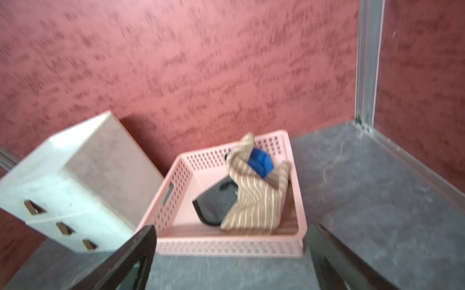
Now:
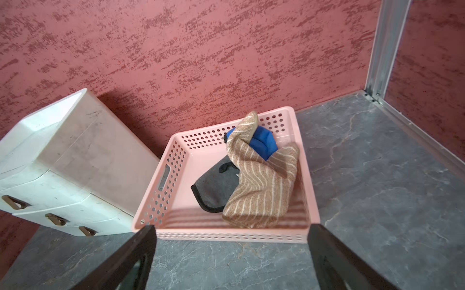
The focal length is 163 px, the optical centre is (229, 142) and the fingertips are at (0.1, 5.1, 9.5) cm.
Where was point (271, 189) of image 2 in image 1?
[264, 200]
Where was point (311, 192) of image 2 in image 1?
[300, 204]
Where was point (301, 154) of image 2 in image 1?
[293, 171]
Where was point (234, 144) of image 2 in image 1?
[233, 161]
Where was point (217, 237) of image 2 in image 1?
[214, 251]
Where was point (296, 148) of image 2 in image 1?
[288, 165]
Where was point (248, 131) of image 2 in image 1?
[246, 150]
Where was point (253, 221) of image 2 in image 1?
[248, 232]
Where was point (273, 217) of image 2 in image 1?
[267, 229]
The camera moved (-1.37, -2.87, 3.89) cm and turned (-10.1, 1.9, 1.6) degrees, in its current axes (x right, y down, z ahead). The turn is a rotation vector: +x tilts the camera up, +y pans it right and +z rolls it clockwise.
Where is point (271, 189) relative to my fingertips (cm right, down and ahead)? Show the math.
Match in image 1: (264, 200)
Lens distortion: small
Without the rotation = (264, 200) rotated by (10.1, -1.9, -1.6) degrees = (258, 168)
Disparity in y = 168 - 189 = -21 px
Pixels from centre = 168 - 142 = 26 px
Depth = (focal length × move down - pixels from centre × move ahead) / disparity = (163 × (-2.87) - 26 × 3.89) / (-21) = (-467.81 - 101.14) / (-21) = -568.95 / (-21) = 27.1 cm
Right of the camera ≈ 7.0 cm
Down from the camera ≈ 7.3 cm
From the fingertips = (right, down, depth) - fingertips = (7.0, 7.3, 27.1) - (0.1, 5.1, 9.5) = (6.9, 2.2, 17.6) cm
Is that point where the fingertips would close? no
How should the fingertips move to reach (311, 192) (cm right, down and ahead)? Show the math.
Match in image 1: (300, 204)
Lens distortion: small, but non-square pixels can throw off triangulation
Depth ≈ 23.9 cm
Right of the camera ≈ 12.0 cm
Down from the camera ≈ 6.9 cm
From the fingertips = (right, down, depth) - fingertips = (12.0, 6.9, 23.9) - (0.1, 5.1, 9.5) = (11.9, 1.8, 14.4) cm
Is that point where the fingertips would close? no
